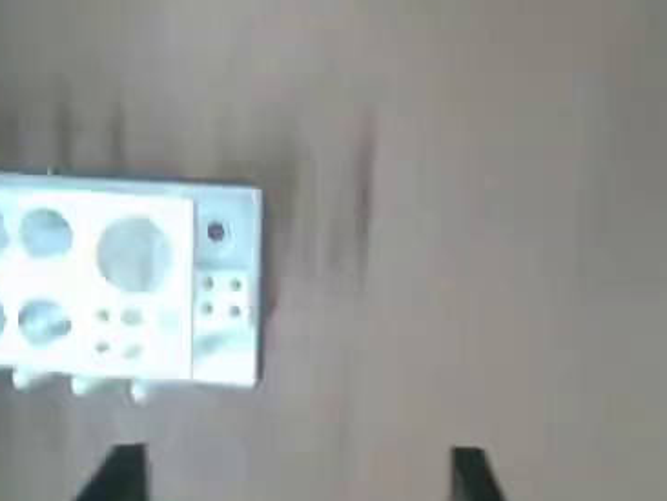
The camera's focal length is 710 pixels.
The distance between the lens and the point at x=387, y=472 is 36 cm.
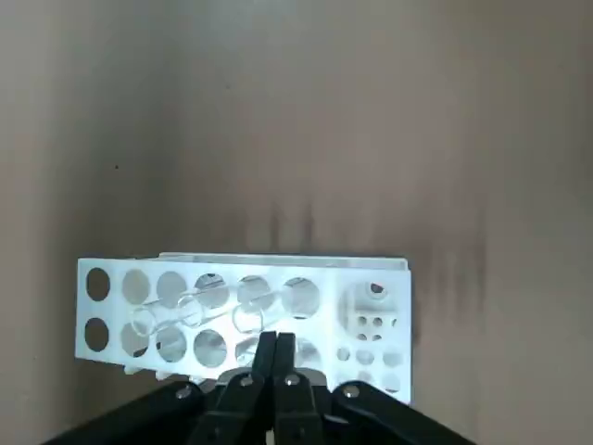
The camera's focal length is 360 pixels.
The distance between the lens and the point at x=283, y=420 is 9 cm.
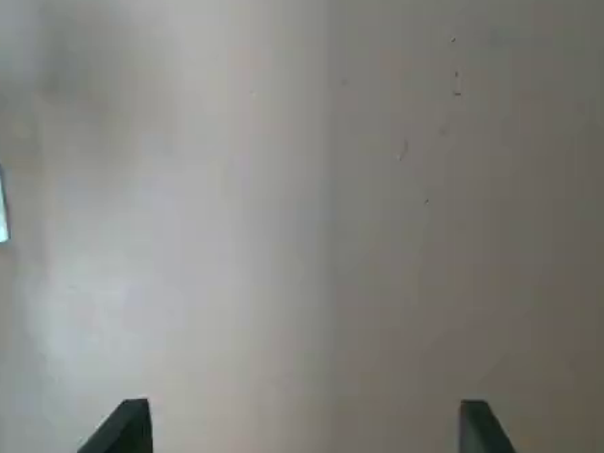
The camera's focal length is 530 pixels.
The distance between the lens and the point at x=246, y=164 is 60 cm.
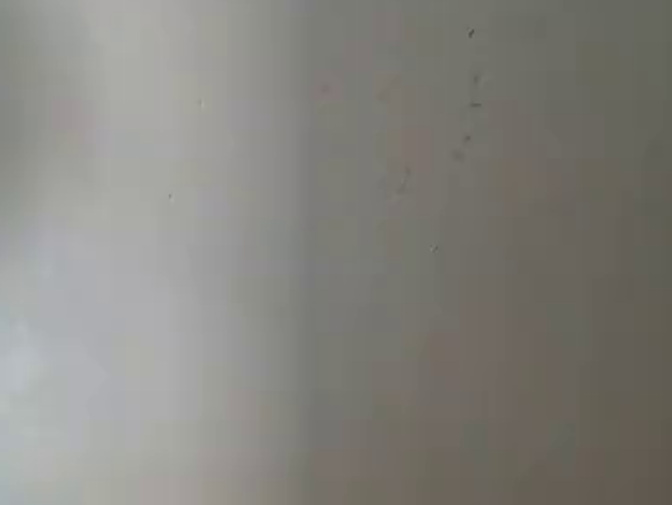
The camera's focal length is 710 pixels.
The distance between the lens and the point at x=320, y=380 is 60 cm.
